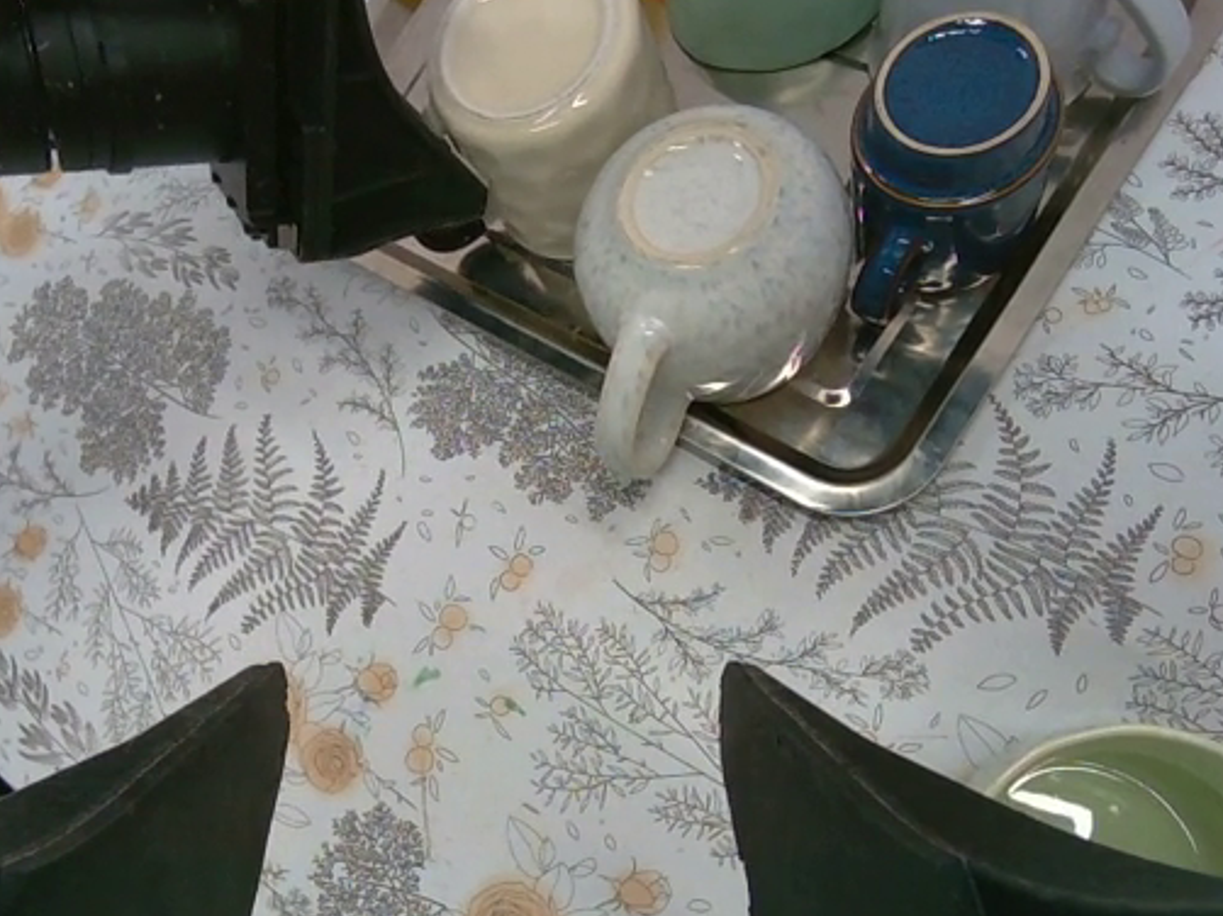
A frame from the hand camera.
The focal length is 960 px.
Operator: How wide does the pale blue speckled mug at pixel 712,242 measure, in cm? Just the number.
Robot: 8.7
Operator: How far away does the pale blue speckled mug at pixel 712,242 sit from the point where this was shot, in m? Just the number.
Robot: 0.303
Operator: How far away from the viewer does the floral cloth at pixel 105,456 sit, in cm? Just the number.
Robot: 49.2
